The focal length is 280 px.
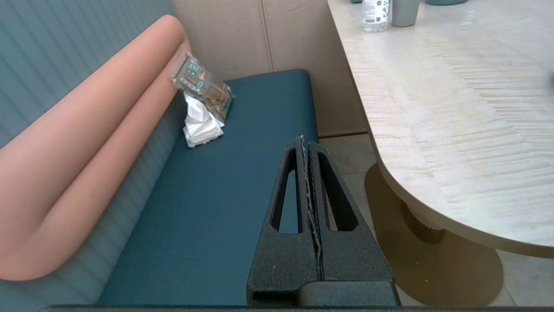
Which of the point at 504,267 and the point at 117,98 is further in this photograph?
the point at 504,267

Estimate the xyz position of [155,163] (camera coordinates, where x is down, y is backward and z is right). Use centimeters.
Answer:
(1.0, -90.5, -39.5)

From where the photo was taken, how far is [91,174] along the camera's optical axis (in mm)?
582

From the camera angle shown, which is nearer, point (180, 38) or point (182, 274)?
point (182, 274)

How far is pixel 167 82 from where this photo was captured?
929 mm

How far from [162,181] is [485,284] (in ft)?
3.564

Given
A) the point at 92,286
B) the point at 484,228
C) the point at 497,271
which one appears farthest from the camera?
the point at 497,271

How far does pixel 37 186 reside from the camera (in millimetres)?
473

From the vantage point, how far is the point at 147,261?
67.9cm

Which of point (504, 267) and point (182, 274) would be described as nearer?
point (182, 274)

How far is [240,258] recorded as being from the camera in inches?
25.26

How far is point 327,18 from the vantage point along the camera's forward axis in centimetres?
125.6

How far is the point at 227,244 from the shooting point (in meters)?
0.676

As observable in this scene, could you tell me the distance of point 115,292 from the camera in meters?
0.631

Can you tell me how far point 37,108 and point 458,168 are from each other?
0.705 metres

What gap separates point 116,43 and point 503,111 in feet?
2.931

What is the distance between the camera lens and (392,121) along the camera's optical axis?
1.466 ft

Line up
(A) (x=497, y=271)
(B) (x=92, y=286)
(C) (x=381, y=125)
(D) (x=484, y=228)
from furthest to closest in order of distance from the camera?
1. (A) (x=497, y=271)
2. (B) (x=92, y=286)
3. (C) (x=381, y=125)
4. (D) (x=484, y=228)

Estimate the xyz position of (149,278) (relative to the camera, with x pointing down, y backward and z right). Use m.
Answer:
(0.273, -0.642, -0.295)

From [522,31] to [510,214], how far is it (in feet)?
1.850

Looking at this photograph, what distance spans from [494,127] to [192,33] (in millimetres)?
1256

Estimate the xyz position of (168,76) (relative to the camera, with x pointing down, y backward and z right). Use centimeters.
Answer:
(-28.0, -94.3, -36.8)

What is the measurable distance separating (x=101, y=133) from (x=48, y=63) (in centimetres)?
16.2
